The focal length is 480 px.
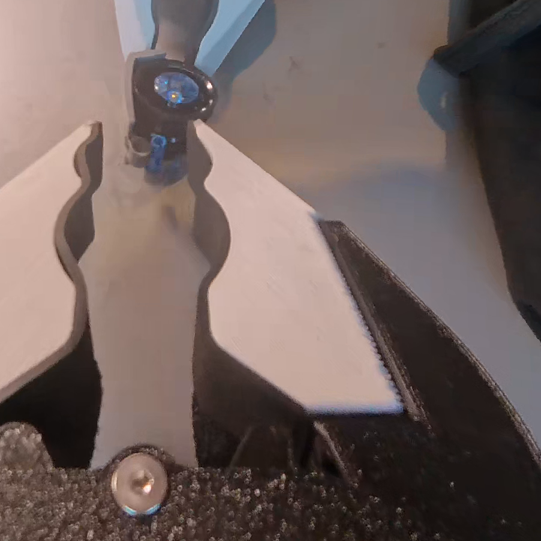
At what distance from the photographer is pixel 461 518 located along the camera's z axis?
6.6 cm

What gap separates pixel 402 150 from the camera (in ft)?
0.70

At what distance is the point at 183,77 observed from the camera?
0.522 feet

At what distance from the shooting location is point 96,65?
19.1 cm

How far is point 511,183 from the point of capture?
0.648 feet

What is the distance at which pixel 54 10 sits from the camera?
7.59 inches

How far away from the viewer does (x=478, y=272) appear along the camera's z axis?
0.673 feet

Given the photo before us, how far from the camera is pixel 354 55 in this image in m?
0.22
